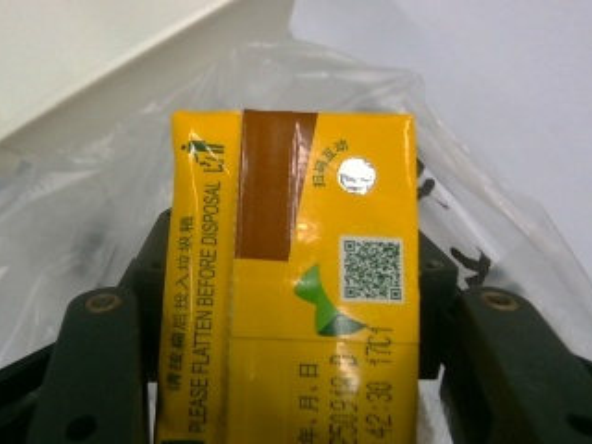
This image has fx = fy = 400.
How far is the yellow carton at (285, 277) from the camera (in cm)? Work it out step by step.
Physical size ~ 4.4 cm
Edge pixels: (169, 275), (417, 281)
Apparent size = sqrt((417 - 169)**2 + (281 - 275)**2) = 248 px
Distance = focal length * physical size / apparent size = 400 * 4.4 / 248 = 7.1 cm
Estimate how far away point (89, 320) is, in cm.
6.7
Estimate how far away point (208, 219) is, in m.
0.075
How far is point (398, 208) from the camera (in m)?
0.073
